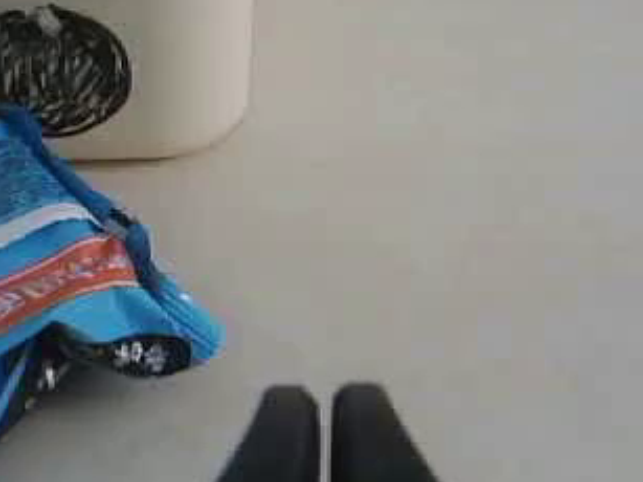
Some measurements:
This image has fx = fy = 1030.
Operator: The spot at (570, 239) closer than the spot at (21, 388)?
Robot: No.
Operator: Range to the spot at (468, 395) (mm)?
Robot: 367 mm from the camera.
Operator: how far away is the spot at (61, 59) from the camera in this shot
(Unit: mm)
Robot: 431 mm or so.
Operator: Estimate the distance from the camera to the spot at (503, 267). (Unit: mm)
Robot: The spot at (503, 267) sits about 421 mm away.
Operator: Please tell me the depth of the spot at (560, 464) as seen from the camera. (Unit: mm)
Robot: It's roughly 344 mm from the lens.
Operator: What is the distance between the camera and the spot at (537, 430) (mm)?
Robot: Close to 355 mm.
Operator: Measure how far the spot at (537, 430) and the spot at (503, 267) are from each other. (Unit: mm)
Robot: Around 85 mm, point to point.
